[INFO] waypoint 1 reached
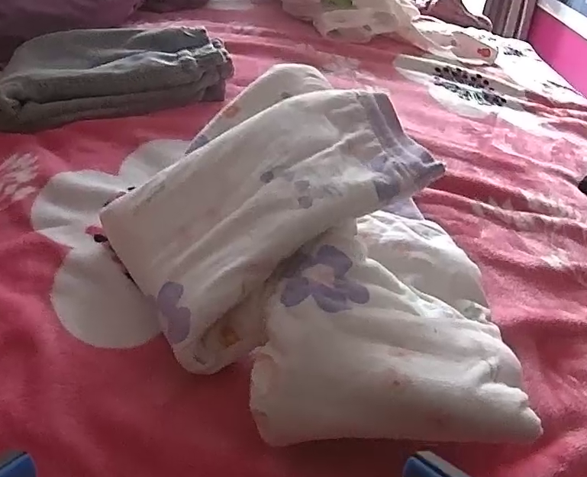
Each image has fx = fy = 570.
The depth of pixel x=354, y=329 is 28.2 cm.
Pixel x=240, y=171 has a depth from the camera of 35.0 cm.
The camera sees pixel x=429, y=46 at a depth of 86.0 cm.
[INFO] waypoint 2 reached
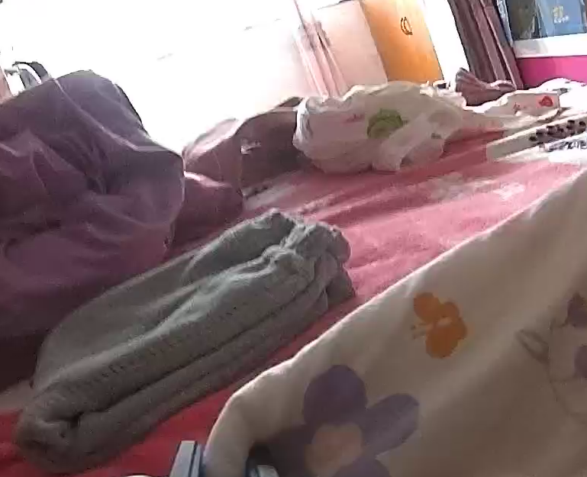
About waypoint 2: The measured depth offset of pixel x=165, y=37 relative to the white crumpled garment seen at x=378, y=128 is 252.9 cm.
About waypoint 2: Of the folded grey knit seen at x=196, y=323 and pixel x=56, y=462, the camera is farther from the folded grey knit seen at x=196, y=323.
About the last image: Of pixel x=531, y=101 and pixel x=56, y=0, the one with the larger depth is pixel x=56, y=0.
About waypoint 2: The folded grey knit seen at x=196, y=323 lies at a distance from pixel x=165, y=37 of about 322.2 cm.
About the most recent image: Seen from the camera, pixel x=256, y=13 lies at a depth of 328.1 cm.
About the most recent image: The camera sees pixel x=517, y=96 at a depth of 77.9 cm.
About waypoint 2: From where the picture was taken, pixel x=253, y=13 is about 327.9 cm away.
